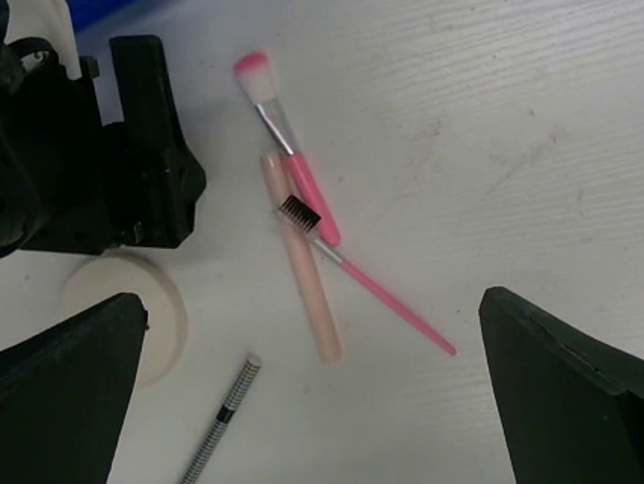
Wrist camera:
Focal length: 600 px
In this image, the pale pink stick at 305,273 is behind the spot at 572,419 by roughly 26.1 centimetres.
The depth of the spot at 400,204 is 34.2 centimetres.
Measured in 3D, the distance from the pale pink stick at 305,273 to the spot at 572,419 is 26.6 centimetres.
In this image, the depth of the spot at 432,275 is roughly 34.3 centimetres.
In this image, the depth of the spot at 178,306 is roughly 37.7 centimetres.
The distance of the spot at 178,306 from the spot at 252,269 is about 5.4 centimetres.
